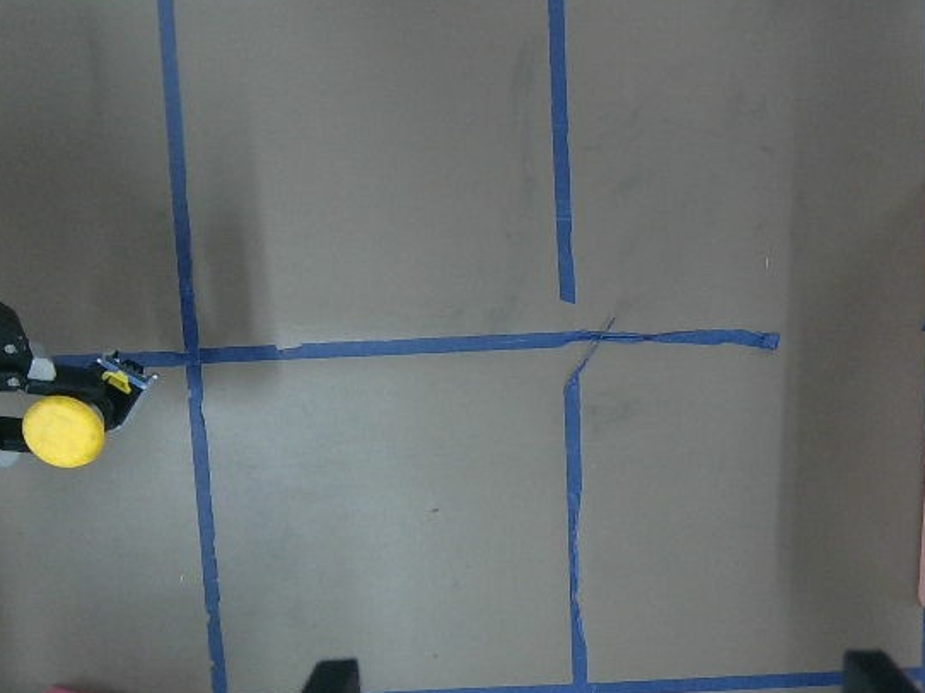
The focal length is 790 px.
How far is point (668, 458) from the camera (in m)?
0.518
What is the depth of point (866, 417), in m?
0.516
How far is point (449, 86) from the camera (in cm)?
49.3
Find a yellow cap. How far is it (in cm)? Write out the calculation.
Pixel: (62, 427)
Opposite edges: (63, 396), (63, 466)
Span in the image = 466 − 396 = 70 px
Real span ≈ 3.6 cm
Distance from the camera = focal length × real span ÷ span in the image = 790 × 3.6 ÷ 70 = 40.6 cm
